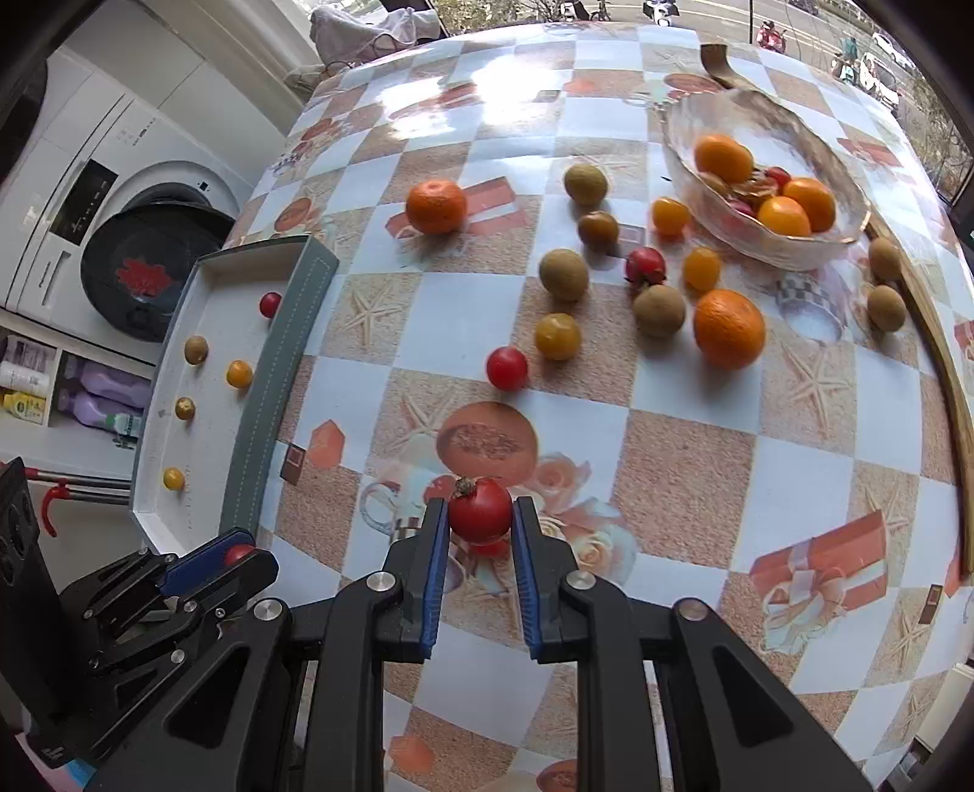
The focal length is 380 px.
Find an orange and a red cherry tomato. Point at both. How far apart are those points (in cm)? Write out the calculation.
Orange: pixel (728, 323), depth ~ 12.6 cm
Red cherry tomato: pixel (478, 510), depth ~ 11.5 cm
Offset across the image ~ 12.4 cm
Depth offset = 12.6 - 11.5 = 1.1 cm
Straight-line distance = sqrt(offset across the image**2 + depth offset**2) = sqrt(12.4**2 + 1.1**2) = 12.4 cm
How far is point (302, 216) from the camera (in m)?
0.290
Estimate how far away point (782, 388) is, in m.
0.139
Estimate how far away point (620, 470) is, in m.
0.162
